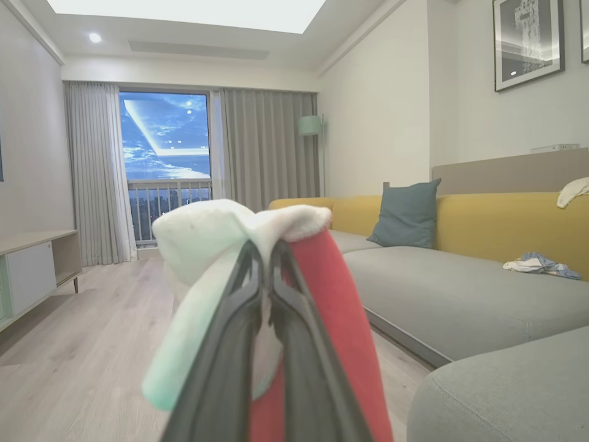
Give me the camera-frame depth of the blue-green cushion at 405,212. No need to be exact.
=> 1.9 m
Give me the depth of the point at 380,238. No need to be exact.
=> 2.0 m
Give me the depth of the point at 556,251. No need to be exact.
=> 1.2 m
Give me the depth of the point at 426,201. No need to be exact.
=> 1.8 m
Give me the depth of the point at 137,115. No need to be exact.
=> 3.3 m
